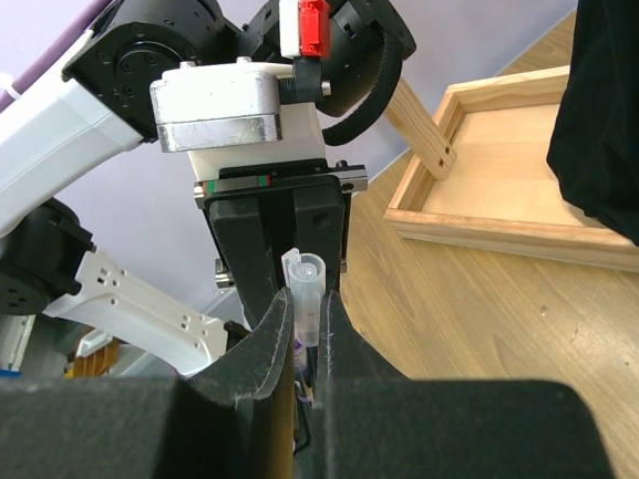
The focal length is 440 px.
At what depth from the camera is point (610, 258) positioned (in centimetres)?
40.0

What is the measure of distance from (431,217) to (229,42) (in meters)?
0.35

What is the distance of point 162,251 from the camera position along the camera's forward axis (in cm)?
78.3

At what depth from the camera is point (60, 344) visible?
2.64 m

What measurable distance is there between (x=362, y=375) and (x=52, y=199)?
40.2 cm

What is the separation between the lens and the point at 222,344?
1.733 feet

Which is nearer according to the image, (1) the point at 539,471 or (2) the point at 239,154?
(1) the point at 539,471

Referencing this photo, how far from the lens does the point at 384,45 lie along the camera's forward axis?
0.21m

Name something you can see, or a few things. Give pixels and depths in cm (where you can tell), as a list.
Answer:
- black shirt (625,110): 31.4 cm
- clear pen cap (306,278)

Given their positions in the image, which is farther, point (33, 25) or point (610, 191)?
point (33, 25)

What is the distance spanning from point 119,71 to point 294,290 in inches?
6.10

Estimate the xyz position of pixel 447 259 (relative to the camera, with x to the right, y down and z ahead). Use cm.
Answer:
(16.4, 2.6, 55.1)

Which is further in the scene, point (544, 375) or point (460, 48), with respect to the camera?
point (460, 48)

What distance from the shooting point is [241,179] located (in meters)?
0.19

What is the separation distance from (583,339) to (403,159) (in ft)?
1.30

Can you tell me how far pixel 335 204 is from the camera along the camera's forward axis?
0.612 ft

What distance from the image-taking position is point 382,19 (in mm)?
215

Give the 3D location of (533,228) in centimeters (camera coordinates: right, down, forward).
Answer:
(21.8, -1.1, 43.7)
